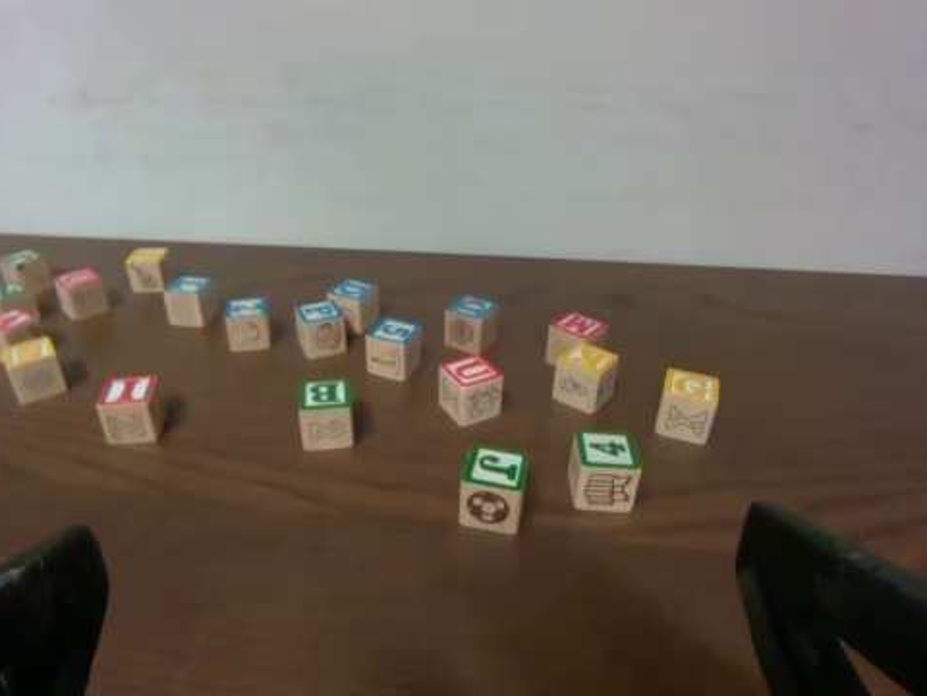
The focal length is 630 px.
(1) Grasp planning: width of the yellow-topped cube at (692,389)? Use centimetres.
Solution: 3 cm
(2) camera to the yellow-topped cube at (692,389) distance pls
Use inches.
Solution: 15 in
